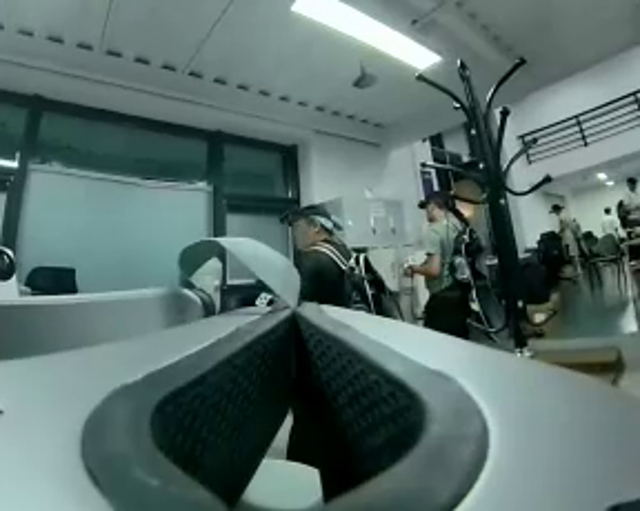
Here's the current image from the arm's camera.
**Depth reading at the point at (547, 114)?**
21.1ft

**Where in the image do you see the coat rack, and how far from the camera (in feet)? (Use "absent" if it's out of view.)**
(496, 203), 2.6ft

